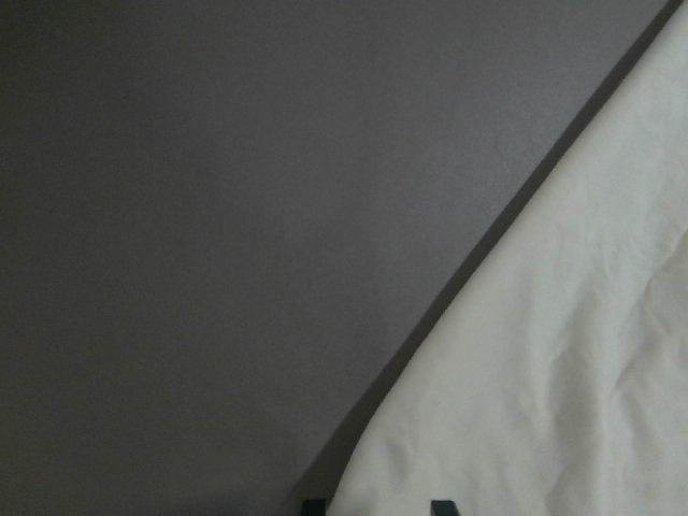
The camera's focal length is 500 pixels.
What is the depth value of the point at column 483, row 139? Tell me briefly. It's 7.7 in away.
Measure the point at column 97, row 433 to the point at column 343, row 131, straight line. Tell me briefly. About 4.9 in apart.
Tell me the distance from the camera to the point at column 301, row 329. Tell me briefly. I'd say 6.7 in.
So how far away from us is the point at column 449, row 438 in this picture? Answer in a sentence. The camera is 7.4 in from the point at column 449, row 438.
Range to the point at column 343, row 131? Tell me briefly. I'd say 6.9 in.
what depth is the point at column 97, row 433 at
Tell me briefly. Close to 5.8 in.
what is distance of the point at column 277, row 424 to the camera
Tell me briefly. Depth: 6.6 in.
